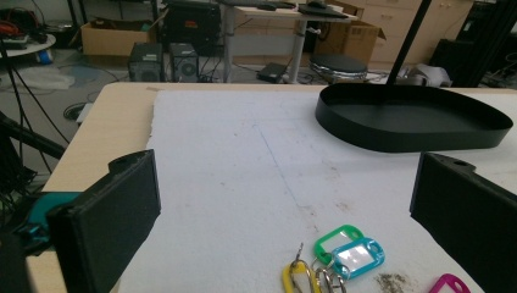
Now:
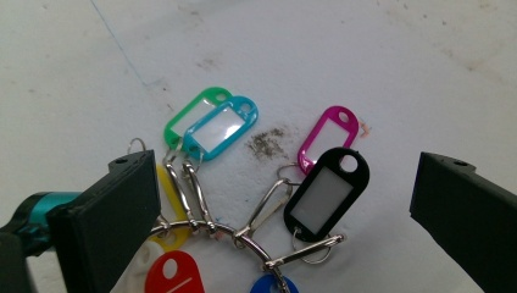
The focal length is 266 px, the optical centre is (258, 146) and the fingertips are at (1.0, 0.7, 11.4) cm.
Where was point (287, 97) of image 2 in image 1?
[406, 252]
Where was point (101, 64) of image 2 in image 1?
[269, 181]
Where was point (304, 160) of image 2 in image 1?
out of view
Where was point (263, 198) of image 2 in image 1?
out of view
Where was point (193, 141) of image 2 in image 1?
[338, 260]
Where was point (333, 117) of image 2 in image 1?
[450, 284]
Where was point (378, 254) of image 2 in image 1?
out of view
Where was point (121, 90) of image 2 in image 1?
[281, 204]
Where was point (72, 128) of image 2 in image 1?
[246, 218]
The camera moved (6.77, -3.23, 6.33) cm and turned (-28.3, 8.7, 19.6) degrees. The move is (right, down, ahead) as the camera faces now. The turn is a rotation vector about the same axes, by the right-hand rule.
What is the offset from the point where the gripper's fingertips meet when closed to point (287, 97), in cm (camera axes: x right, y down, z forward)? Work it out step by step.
Match in image 1: (406, 252)
Lens distortion: small
Without the rotation = (406, 252) rotated by (28.3, -8.7, -19.6) degrees = (357, 72)
Shift in x = 357 - 287 = 70 px
Pixels from centre = 357 - 258 = 99 px
Depth = (focal length * move right - pixels from centre * move ahead) / shift = (266 * 6.77 - 99 * 6.33) / 70 = (1800.82 - 626.67) / 70 = 1174.15 / 70 = 16.8 cm
Right of the camera = (x - centre x) * depth / focal length = (287 - 258) * 16.8 / 266 = 1.8 cm
Down from the camera = (y - centre y) * depth / focal length = (97 - 146) * 16.8 / 266 = -3.1 cm
Offset = (right, down, depth) - fingertips = (1.8, -3.1, 16.8) - (1.0, 0.7, 11.4) = (0.8, -3.8, 5.4) cm
Is that point where the fingertips would close? no
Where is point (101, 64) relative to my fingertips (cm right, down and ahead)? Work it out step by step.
Match in image 1: (269, 181)
Lens distortion: small
Without the rotation = (269, 181) rotated by (28.3, -8.7, -19.6) degrees = (216, 48)
Shift in x = 216 - 101 = 115 px
Pixels from centre = 216 - 258 = -42 px
Depth = (focal length * move right - pixels from centre * move ahead) / shift = (266 * 6.77 - (-42) * 6.33) / 115 = (1800.82 - (-265.86)) / 115 = 2066.68 / 115 = 18.0 cm
Right of the camera = (x - centre x) * depth / focal length = (101 - 258) * 18.0 / 266 = -10.6 cm
Down from the camera = (y - centre y) * depth / focal length = (64 - 146) * 18.0 / 266 = -5.5 cm
Offset = (right, down, depth) - fingertips = (-10.6, -5.5, 18.0) - (1.0, 0.7, 11.4) = (-11.6, -6.2, 6.6) cm
Is that point where the fingertips would close? no
